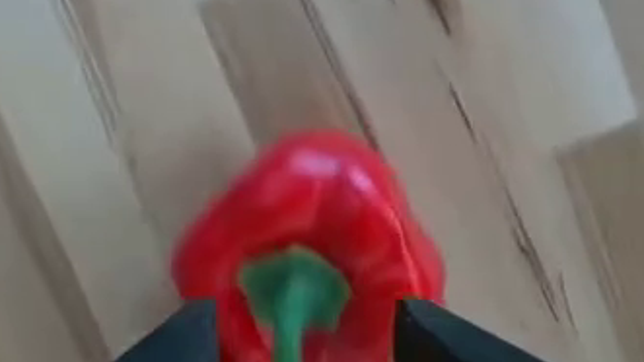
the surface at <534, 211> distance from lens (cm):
24.2
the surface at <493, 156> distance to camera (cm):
23.9
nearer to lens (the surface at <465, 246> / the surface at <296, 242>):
surface at <296, 242>
